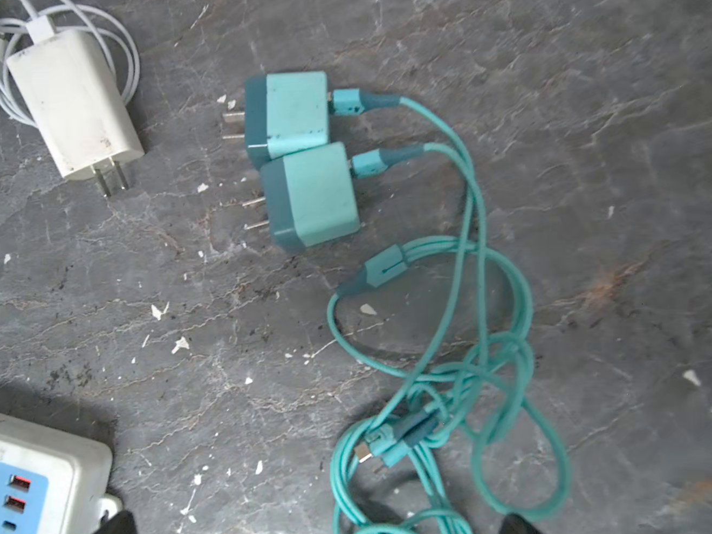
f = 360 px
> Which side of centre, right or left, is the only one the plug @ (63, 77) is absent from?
right
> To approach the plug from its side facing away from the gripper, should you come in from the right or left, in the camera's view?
left
